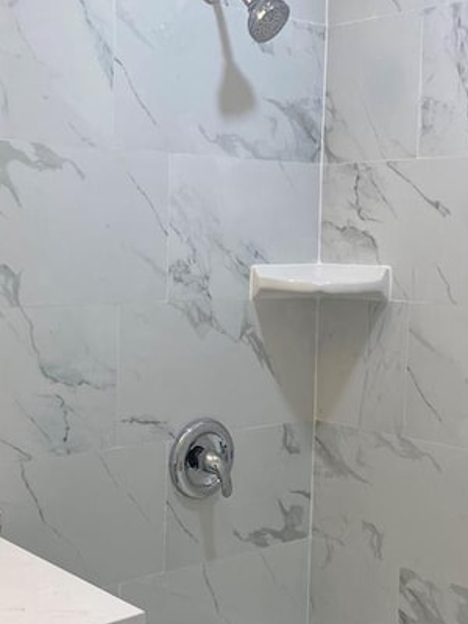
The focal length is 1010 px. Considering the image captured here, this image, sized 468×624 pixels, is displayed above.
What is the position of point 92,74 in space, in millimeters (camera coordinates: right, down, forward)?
(-267, -442, 1932)

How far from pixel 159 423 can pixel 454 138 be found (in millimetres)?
825

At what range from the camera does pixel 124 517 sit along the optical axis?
6.65ft

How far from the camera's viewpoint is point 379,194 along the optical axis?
2.27m

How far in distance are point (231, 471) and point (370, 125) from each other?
81 cm

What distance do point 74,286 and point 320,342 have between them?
0.71m

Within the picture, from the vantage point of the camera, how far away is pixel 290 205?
7.60 ft

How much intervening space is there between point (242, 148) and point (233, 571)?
0.94 metres

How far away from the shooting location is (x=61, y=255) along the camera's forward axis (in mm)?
1894

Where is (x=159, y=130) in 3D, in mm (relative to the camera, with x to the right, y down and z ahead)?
(-150, -358, 2052)

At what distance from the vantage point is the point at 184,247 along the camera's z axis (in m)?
2.11

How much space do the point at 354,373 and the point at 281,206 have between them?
1.34 feet

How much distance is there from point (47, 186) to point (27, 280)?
176mm

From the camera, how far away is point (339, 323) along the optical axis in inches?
92.7

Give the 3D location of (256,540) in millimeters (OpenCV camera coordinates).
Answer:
(53, 528, 2307)

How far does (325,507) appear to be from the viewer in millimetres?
2395

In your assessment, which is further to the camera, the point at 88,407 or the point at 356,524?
the point at 356,524

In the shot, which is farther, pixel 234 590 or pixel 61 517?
pixel 234 590

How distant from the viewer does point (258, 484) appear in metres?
2.30

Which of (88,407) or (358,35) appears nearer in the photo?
(88,407)

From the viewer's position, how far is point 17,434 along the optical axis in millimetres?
1848
